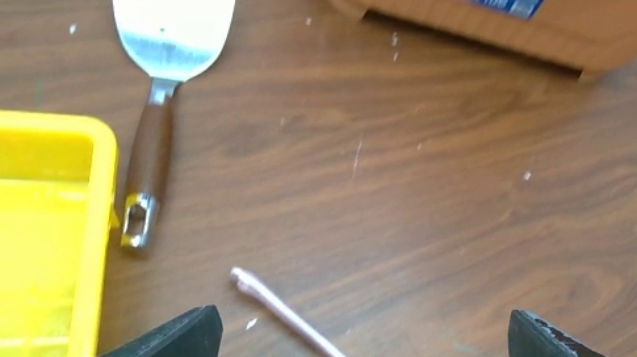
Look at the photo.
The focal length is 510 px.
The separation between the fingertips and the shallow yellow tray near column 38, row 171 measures 29.4 cm.
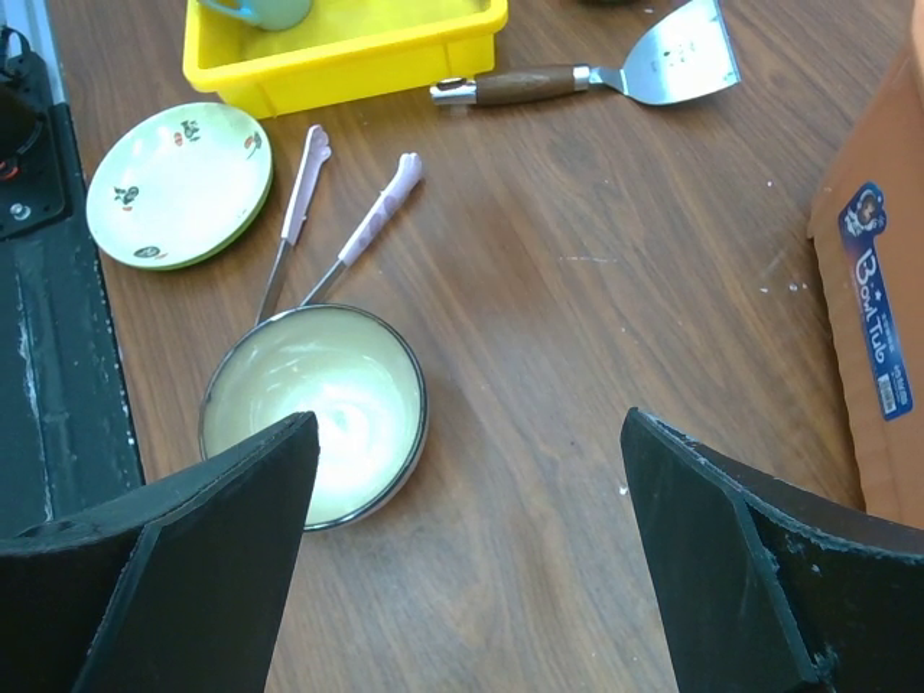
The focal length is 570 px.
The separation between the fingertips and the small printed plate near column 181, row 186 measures 41.5 cm.
